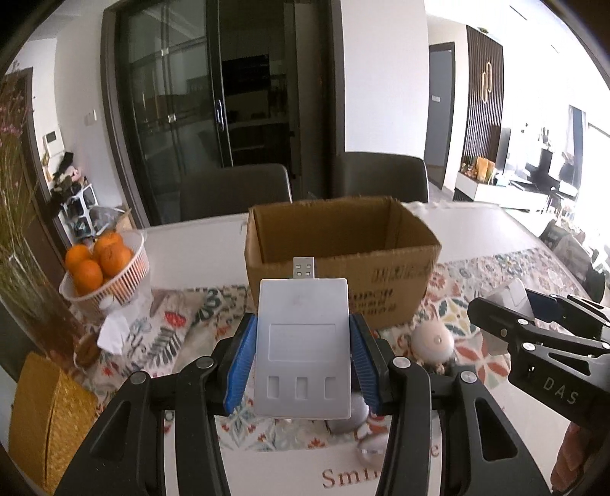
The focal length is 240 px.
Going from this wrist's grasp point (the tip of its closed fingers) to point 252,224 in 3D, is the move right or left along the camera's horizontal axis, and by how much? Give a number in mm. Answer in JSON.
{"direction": "left", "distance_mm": 70}

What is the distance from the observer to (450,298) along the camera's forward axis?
374 millimetres

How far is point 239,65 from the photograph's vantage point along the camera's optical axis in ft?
5.732

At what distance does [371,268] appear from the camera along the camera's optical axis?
0.249 metres

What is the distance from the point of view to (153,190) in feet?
4.776

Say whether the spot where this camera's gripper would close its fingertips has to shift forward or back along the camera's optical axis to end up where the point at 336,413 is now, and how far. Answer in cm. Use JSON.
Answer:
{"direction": "back", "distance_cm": 3.9}

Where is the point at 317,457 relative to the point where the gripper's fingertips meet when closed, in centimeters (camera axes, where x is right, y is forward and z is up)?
(1.7, 6.9, -19.4)

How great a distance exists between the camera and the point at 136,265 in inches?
15.89

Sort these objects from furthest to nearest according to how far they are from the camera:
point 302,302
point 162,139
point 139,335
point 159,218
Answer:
point 159,218
point 162,139
point 139,335
point 302,302

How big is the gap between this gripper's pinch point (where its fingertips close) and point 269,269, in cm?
11.0

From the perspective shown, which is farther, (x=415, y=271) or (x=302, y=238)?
(x=302, y=238)

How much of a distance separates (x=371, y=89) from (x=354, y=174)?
2.630ft

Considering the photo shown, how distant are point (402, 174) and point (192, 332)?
85.7cm

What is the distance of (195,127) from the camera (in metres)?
1.234

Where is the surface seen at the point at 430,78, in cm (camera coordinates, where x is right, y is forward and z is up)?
(196.9, 237.4, 278.3)

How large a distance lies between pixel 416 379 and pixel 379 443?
8.22 inches

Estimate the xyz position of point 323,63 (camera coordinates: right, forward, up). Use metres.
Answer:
(0.137, 1.121, 1.272)

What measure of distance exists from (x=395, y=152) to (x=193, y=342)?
156.4 cm

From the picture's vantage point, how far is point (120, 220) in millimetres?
1288

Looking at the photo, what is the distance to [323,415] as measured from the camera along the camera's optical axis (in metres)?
0.091

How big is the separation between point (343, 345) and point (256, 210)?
0.279 meters

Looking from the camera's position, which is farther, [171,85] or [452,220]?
[171,85]

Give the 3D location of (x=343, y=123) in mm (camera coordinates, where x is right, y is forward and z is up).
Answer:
(247, 1227, 821)

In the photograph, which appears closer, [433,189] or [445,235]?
[445,235]

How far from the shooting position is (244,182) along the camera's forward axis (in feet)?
2.224

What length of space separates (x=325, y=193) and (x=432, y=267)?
1.574 metres

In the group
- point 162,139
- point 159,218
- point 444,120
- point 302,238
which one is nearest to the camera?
point 302,238
